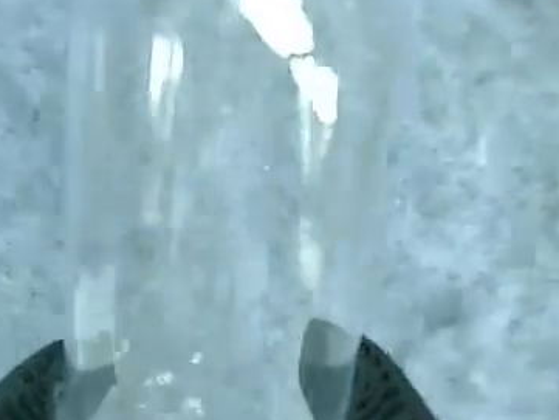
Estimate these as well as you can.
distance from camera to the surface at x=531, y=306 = 0.161 metres
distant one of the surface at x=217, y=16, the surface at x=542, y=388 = the surface at x=542, y=388
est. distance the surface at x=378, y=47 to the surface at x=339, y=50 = 0.008 metres
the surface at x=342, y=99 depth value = 0.142 metres
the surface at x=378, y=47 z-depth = 0.142 metres
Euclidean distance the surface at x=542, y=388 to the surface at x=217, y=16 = 0.113 metres
